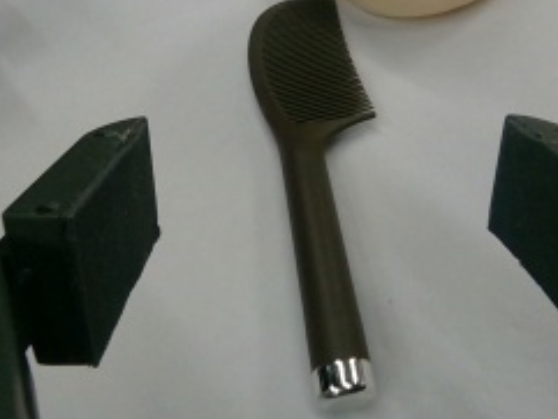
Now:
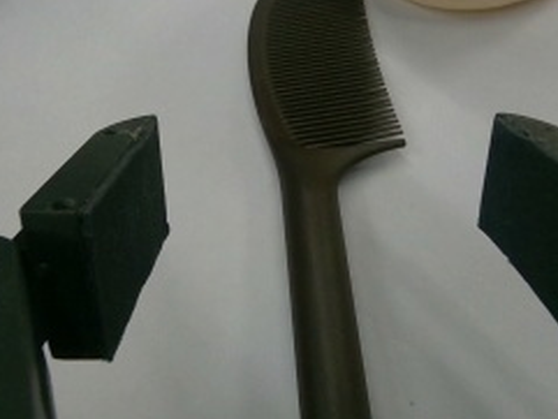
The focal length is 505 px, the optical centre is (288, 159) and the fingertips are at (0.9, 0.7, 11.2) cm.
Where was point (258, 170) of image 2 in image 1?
[261, 149]
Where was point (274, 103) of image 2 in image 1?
[271, 95]
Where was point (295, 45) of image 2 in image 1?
[286, 52]
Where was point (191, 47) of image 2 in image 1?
[201, 64]
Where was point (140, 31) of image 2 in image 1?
[158, 56]
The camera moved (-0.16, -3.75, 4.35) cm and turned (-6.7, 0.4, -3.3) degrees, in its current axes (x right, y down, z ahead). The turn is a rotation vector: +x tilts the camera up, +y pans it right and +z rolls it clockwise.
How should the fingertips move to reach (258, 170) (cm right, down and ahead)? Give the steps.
Same point in image 1: (261, 149)
Lens distortion: small
Corrected for the turn = (261, 149) rotated by (6.7, -0.4, 3.3) degrees = (260, 88)
Parallax in y = 88 − 170 = -82 px
Pixels from centre = 88 − 159 = -71 px
Depth = (focal length × move down − pixels from centre × move ahead) ÷ parallax = (505 × (-3.75) − (-71) × 4.35) ÷ (-82) = (-1893.75 − (-308.85)) ÷ (-82) = -1584.9 ÷ (-82) = 19.3 cm
Right of the camera = (x − centre x) × depth ÷ focal length = (258 − 288) × 19.3 ÷ 505 = -1.1 cm
Down from the camera = (y − centre y) × depth ÷ focal length = (170 − 159) × 19.3 ÷ 505 = 0.4 cm
From the fingertips = (right, down, depth) − fingertips = (-1.1, 0.4, 19.3) − (0.9, 0.7, 11.2) = (-2.0, -0.3, 8.1) cm
Would the fingertips close on that exact spot? no
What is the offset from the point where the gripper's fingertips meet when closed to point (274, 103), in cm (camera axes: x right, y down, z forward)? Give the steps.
Same point in image 1: (271, 95)
Lens distortion: small
Corrected for the turn = (271, 95) rotated by (6.7, -0.4, 3.3) degrees = (273, 33)
Parallax in y = 33 − 103 = -70 px
Pixels from centre = 33 − 159 = -126 px
Depth = (focal length × move down − pixels from centre × move ahead) ÷ parallax = (505 × (-3.75) − (-126) × 4.35) ÷ (-70) = (-1893.75 − (-548.1)) ÷ (-70) = -1345.65 ÷ (-70) = 19.2 cm
Right of the camera = (x − centre x) × depth ÷ focal length = (274 − 288) × 19.2 ÷ 505 = -0.5 cm
Down from the camera = (y − centre y) × depth ÷ focal length = (103 − 159) × 19.2 ÷ 505 = -2.1 cm
From the fingertips = (right, down, depth) − fingertips = (-0.5, -2.1, 19.2) − (0.9, 0.7, 11.2) = (-1.4, -2.8, 8.0) cm
Would the fingertips close on that exact spot? no
